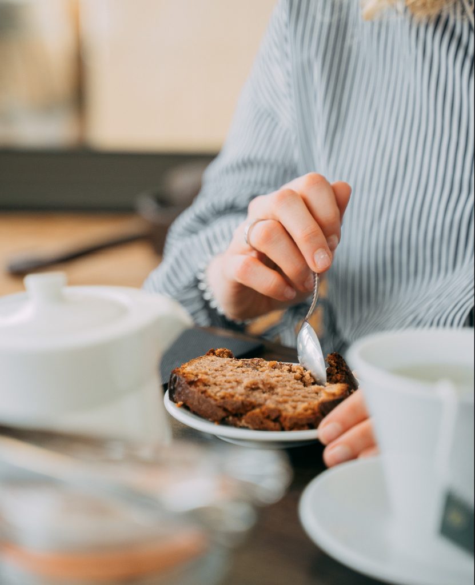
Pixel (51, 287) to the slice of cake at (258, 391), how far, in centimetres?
16.9 cm.

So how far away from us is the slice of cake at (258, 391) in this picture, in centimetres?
68.8 cm.

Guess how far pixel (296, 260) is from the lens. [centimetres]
80.4 cm.

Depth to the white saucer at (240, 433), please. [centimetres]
65.5 cm.

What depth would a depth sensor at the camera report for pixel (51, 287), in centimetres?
58.7 cm.

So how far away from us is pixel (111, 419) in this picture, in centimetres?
59.1 cm.

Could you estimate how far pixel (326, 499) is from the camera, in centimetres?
60.2 cm.

